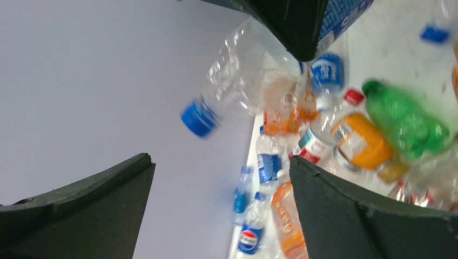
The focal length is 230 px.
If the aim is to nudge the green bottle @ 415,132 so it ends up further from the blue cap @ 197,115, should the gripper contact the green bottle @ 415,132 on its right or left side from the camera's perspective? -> left
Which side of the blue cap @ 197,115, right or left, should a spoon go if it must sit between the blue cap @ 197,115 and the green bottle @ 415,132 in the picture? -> right
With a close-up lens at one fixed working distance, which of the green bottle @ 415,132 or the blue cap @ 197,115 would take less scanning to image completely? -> the blue cap
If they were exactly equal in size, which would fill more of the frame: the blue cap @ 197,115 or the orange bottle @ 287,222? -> the blue cap
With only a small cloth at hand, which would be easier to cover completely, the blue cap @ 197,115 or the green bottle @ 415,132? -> the blue cap
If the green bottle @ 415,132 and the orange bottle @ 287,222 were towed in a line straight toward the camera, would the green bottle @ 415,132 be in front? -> yes
